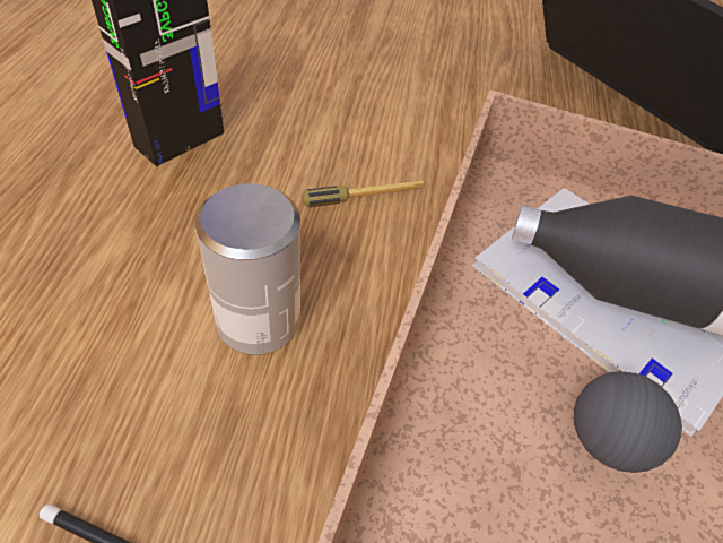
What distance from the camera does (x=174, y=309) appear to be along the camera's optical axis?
44.6 centimetres

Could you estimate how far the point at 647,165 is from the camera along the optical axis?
542mm

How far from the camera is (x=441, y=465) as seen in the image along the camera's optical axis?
38.3cm

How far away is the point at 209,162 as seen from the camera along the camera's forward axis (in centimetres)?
55.7

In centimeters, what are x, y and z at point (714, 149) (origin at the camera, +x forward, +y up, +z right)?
(63.7, 13.9, 40.5)

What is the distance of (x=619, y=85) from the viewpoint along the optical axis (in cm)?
69.3

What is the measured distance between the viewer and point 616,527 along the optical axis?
1.206 feet

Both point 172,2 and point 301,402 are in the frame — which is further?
point 172,2

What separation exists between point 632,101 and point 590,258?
0.374 meters

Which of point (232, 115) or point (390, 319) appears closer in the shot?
point (390, 319)

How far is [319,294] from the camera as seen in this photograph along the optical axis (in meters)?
0.468

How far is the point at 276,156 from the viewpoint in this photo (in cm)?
57.2

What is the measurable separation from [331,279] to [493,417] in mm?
173

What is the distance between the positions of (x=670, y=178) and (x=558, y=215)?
178mm

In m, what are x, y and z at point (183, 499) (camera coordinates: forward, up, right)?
(0.358, -0.147, -0.115)

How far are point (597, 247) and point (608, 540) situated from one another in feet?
0.667

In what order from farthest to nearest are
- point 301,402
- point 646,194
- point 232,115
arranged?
point 232,115 > point 646,194 > point 301,402

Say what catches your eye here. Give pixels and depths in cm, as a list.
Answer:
- ball (627, 422): 35.0 cm
- can (252, 266): 34.0 cm
- bottle (637, 256): 40.7 cm
- screwdriver (345, 192): 52.7 cm
